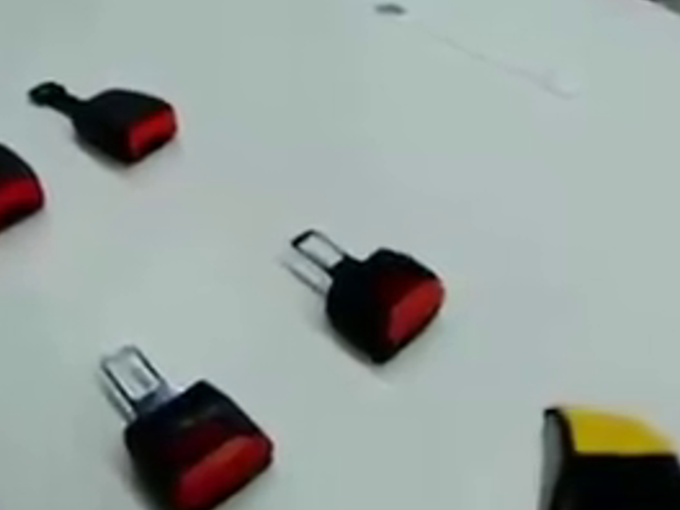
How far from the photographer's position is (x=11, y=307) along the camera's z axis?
258 mm

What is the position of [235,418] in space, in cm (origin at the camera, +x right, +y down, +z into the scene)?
(-4.0, 6.8, 21.4)

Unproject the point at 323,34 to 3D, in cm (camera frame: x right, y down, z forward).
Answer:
(-1.2, -23.0, 54.1)

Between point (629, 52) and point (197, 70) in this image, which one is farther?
point (629, 52)

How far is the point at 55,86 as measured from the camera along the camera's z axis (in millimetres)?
405

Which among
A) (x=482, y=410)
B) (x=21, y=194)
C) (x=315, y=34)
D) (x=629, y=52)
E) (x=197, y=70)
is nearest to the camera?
(x=482, y=410)

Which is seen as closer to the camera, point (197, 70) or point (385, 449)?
point (385, 449)

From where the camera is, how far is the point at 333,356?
0.895 ft

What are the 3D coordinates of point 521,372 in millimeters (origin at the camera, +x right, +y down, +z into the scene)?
(99, 64, 279)

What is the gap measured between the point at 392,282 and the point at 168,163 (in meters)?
0.187

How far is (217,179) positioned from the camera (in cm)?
35.6

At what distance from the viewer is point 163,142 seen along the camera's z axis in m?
0.367

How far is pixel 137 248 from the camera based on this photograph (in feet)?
0.993

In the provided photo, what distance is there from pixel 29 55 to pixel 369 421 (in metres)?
0.474

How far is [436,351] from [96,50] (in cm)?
42.9

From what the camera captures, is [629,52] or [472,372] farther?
[629,52]

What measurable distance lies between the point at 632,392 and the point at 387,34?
17.34 inches

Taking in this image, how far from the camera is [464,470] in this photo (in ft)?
0.779

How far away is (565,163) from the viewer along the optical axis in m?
0.421

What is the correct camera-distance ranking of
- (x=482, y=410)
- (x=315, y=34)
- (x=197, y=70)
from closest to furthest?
(x=482, y=410)
(x=197, y=70)
(x=315, y=34)

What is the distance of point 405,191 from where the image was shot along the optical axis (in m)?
0.370

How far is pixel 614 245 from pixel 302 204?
0.224m

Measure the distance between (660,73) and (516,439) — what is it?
23.08 inches
